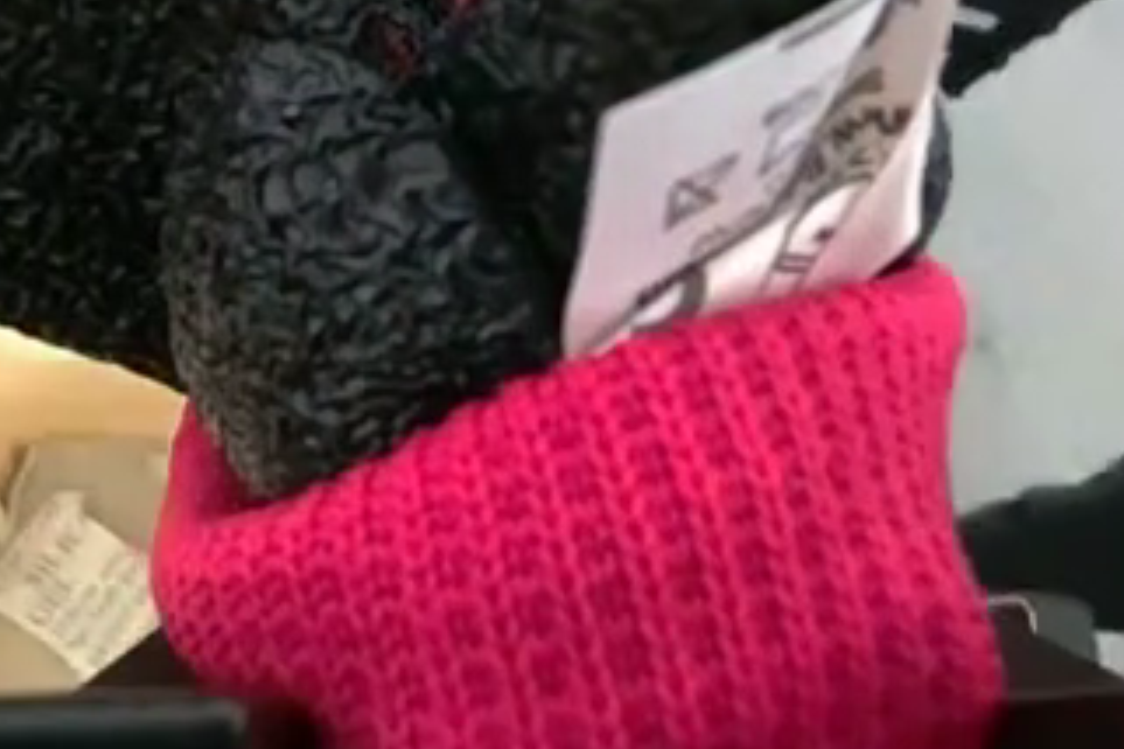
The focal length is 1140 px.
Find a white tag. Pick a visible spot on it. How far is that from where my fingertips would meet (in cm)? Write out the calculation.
Where the fingertips would meet: pixel (506, 444), depth ~ 11.0 cm
White tag: pixel (68, 579), depth ~ 33.5 cm
Ahead = object depth - fingertip depth = 33.5 - 11.0 = 22.5 cm
Right of the fingertips ~ -10.9 cm
Down from the fingertips ~ 7.9 cm
Distance = sqrt(ahead**2 + right**2 + down**2) = sqrt(22.5**2 + (-10.9)**2 + 7.9**2) = 26.2 cm
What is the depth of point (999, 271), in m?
1.709
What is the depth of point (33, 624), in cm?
32.9
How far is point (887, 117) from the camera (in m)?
0.066
